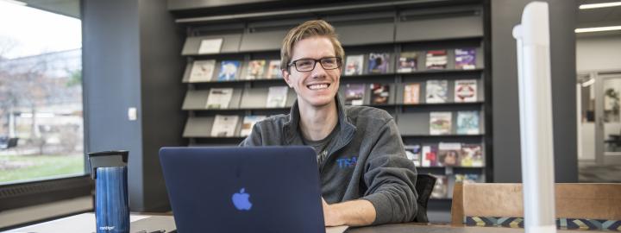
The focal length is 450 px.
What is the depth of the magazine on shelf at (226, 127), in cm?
461.3
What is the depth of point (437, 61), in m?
4.035
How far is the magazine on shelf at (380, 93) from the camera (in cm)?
419.9
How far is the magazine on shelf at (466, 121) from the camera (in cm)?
398.8
